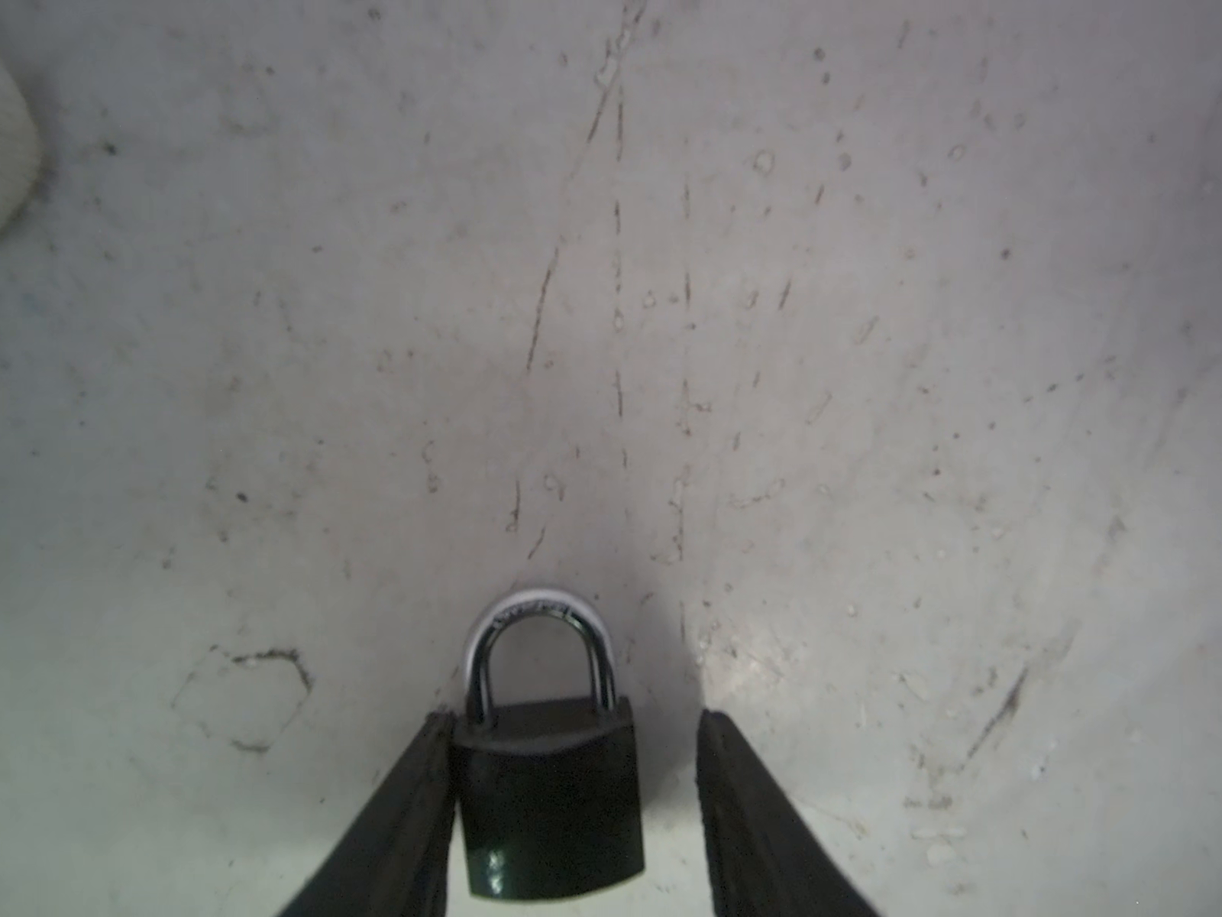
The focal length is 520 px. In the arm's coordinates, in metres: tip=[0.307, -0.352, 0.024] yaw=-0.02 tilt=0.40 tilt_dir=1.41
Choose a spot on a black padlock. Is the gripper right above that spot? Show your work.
Black padlock: pixel (549, 801)
Going straight down, the gripper lands at: (579, 750)
Gap right in the image ≈ -0.005 m
Gap up in the image ≈ -0.002 m
Image right, in the arm's axes = (cos(yaw), sin(yaw)) = (cos(-0.02), sin(-0.02)) = (1.000, -0.020)
Image up, in the arm's axes = (-sin(yaw), cos(yaw)) = (0.020, 1.000)
Move = gap right × image right + gap up × image up = -0.005 × (1.000, -0.020) + (-0.002) × (0.020, 1.000) = (-0.005, -0.002) m
Goal = tip + move = (0.307, -0.352) + (-0.005, -0.002) = (0.302, -0.354) m
Length of the move = √((-0.005)² + (-0.002)²) = 0.005 m
Lined up (within 0.02 m)? 0.005 < 0.02, so yes
